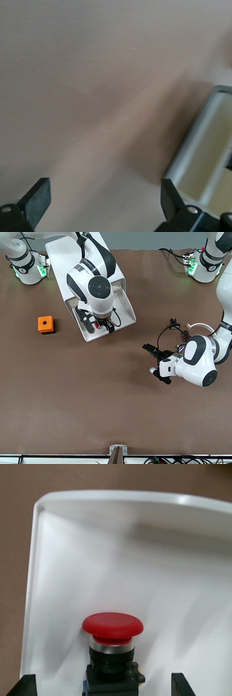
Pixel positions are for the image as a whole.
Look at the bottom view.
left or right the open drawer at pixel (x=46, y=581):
left
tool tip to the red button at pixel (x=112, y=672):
1.6 centimeters
